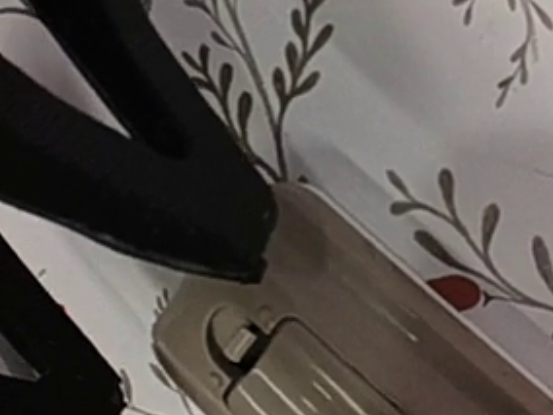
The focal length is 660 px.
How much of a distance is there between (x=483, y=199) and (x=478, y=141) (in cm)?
1.0

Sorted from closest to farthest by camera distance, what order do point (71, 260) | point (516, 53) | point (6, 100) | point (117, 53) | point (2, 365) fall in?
1. point (6, 100)
2. point (117, 53)
3. point (516, 53)
4. point (71, 260)
5. point (2, 365)

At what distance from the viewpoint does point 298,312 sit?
108mm

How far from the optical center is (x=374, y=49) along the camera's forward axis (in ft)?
0.394

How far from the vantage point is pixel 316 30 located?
125mm

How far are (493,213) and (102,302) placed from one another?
0.316ft

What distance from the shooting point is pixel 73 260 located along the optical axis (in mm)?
163

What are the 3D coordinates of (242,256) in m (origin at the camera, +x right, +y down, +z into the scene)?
(-0.004, 0.006, 0.080)

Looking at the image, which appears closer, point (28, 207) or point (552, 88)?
point (28, 207)

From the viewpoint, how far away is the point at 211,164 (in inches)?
3.27

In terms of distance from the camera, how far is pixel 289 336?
0.108 meters

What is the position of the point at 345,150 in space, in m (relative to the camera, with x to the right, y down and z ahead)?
(0.013, -0.011, 0.125)

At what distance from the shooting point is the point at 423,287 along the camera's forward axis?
0.394 ft

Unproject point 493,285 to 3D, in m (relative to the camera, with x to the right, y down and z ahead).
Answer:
(0.038, 0.014, 0.114)

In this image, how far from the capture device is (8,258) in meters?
0.133

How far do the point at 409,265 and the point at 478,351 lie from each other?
2.3 cm

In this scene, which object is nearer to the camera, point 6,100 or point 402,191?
point 6,100

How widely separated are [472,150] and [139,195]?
0.212 ft

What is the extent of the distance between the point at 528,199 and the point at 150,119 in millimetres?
65

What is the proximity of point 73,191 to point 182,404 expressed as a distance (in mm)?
93

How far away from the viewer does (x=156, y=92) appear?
8.5cm

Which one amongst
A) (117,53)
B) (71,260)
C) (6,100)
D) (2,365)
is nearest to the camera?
(6,100)

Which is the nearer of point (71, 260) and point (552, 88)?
point (552, 88)
